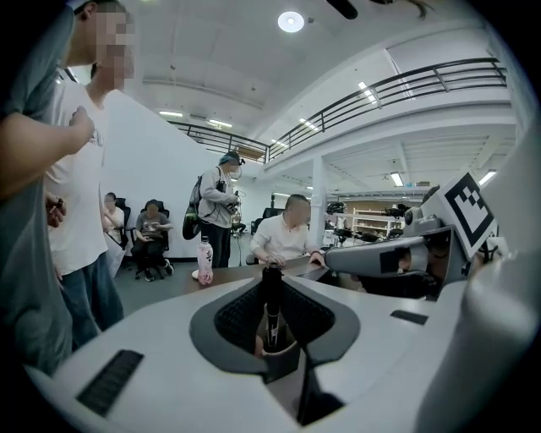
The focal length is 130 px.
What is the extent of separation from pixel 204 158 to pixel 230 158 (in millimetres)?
1140

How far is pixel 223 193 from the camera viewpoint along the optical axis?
1256 mm

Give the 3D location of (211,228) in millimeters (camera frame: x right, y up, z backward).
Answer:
(-644, -147, -1324)

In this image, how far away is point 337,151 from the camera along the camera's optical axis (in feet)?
7.175

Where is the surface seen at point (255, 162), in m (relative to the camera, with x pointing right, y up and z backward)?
(-0.526, 1.878, -4.333)

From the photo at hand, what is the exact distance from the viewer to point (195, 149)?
203.8 cm

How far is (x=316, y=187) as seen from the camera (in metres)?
2.572

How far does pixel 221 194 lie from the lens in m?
1.241

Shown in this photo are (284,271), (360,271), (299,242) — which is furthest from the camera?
(299,242)

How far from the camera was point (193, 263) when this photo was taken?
2086mm

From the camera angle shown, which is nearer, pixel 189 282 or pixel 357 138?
pixel 189 282

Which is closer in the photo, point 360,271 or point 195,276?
point 360,271

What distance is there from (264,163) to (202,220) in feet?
12.436

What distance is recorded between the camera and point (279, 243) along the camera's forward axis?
1.022 m

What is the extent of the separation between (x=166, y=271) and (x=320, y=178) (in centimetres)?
332.1

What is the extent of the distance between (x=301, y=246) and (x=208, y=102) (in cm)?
609.5

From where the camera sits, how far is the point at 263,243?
103.2 centimetres

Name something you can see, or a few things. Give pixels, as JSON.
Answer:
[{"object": "pen holder", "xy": [280, 356]}]
